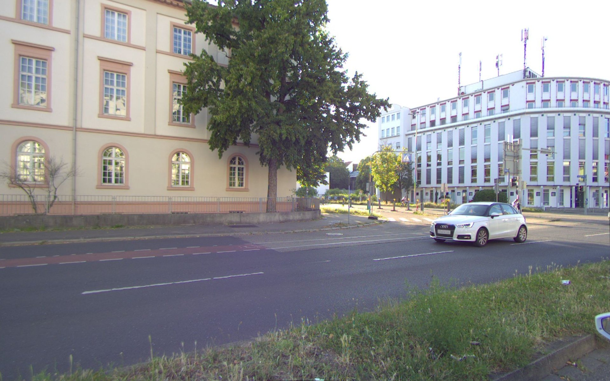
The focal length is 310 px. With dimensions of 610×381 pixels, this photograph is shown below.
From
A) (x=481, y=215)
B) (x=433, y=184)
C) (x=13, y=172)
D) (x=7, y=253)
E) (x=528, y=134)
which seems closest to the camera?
(x=7, y=253)

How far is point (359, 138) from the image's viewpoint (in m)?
18.8

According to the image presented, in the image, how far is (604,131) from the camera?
52859 millimetres

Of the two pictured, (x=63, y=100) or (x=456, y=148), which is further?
(x=456, y=148)

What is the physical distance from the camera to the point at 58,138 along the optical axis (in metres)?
16.3

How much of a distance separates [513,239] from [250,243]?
9.45m

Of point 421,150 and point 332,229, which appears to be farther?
point 421,150

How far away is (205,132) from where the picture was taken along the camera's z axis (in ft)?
65.3

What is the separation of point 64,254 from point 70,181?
10952 millimetres

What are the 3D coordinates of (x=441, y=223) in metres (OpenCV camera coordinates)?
(4.75, 1.04, 11.05)

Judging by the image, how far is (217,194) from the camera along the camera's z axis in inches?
799

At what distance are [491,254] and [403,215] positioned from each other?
20.7 meters

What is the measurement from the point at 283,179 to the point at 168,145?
7850mm

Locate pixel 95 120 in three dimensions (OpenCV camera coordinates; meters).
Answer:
(-11.58, -3.81, 17.13)

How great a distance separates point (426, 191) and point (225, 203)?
57957mm

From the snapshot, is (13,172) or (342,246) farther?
(13,172)

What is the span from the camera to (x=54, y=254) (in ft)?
25.7

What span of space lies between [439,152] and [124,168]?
6122 cm

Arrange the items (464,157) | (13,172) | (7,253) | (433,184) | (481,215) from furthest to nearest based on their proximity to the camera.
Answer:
1. (433,184)
2. (464,157)
3. (13,172)
4. (481,215)
5. (7,253)

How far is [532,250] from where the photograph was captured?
8.80 metres

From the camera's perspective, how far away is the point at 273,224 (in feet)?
52.7

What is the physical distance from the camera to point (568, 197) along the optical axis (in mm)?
51992

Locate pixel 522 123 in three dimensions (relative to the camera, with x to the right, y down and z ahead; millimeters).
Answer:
(36652, -11431, 53241)
